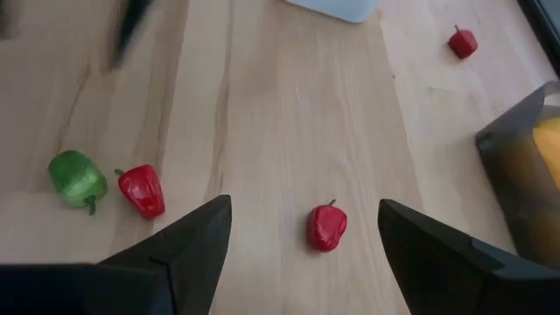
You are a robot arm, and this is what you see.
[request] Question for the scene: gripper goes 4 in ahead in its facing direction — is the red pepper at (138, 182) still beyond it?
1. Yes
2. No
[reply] 2
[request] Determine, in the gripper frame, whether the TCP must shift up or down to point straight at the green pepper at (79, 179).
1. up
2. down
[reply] 2
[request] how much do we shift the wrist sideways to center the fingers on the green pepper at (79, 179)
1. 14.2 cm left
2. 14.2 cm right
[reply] 1
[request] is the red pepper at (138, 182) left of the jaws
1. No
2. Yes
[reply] 2
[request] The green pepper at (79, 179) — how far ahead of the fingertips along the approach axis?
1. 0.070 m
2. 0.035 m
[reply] 1
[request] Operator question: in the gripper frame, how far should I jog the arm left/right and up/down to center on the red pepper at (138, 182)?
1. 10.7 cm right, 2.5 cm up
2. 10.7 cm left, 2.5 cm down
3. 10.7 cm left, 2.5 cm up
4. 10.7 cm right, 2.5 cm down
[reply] 2
